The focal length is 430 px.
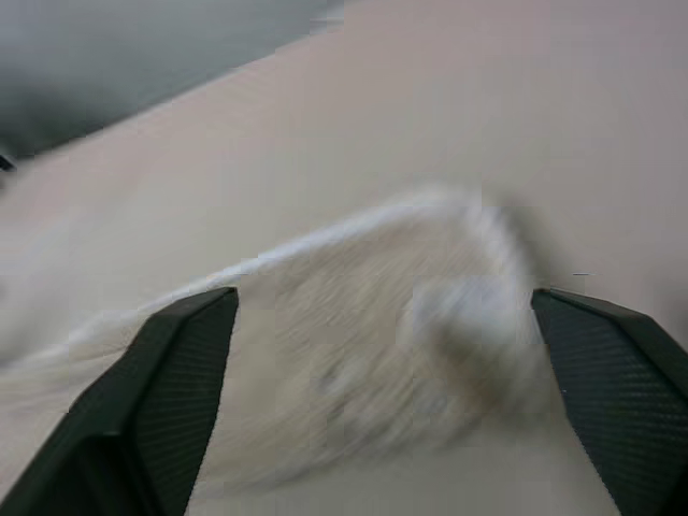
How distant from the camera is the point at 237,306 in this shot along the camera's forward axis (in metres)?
0.103

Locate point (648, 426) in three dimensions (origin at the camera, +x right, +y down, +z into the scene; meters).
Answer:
(0.048, 0.026, 0.065)

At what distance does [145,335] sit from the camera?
0.072 meters

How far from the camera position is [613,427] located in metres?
0.073

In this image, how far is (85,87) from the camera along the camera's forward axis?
877 mm

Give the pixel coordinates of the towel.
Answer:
(376, 354)

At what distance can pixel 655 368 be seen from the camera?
0.209 ft

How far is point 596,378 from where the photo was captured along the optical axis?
0.255 ft

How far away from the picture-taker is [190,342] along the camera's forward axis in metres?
0.074

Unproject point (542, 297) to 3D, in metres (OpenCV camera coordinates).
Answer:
(0.048, 0.009, 0.100)

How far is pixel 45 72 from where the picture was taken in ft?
2.844

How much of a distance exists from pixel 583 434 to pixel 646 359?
0.081 feet

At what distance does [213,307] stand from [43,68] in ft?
3.451
